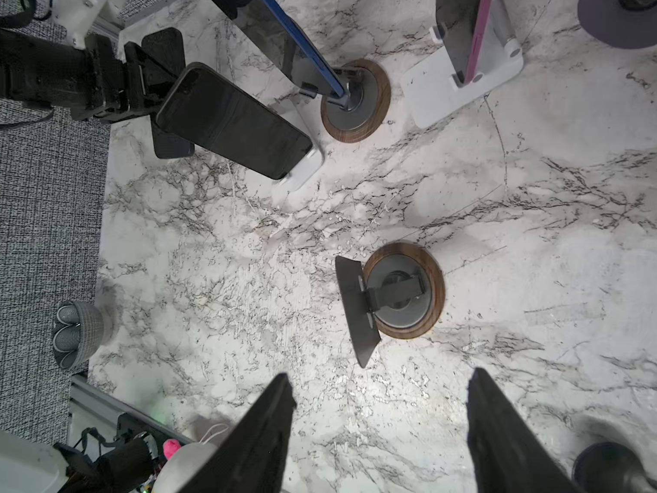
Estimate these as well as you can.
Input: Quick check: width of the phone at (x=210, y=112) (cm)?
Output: approximately 7.0 cm
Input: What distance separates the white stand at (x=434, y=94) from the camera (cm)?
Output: approximately 30.2 cm
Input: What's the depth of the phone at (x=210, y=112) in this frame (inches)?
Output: approximately 10.9 in
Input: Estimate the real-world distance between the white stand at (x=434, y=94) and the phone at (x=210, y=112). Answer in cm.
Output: approximately 22.2 cm
